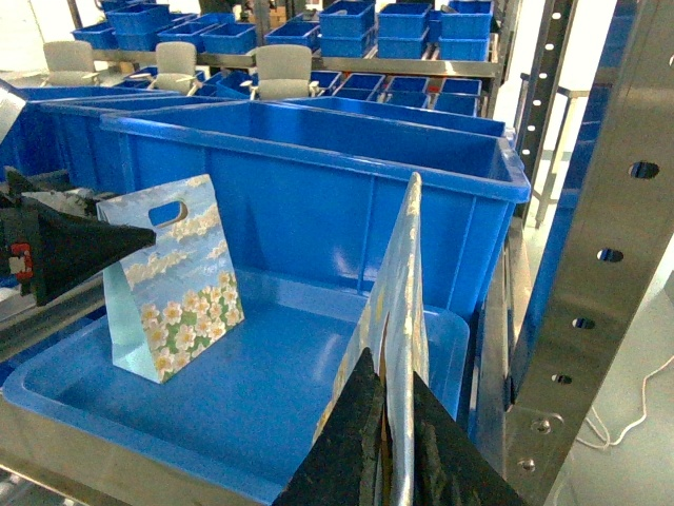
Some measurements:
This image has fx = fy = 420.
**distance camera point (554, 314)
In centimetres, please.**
Approx. 26.1cm

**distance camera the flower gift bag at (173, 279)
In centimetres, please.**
Approx. 35.9cm

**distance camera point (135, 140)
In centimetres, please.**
Approx. 48.5cm

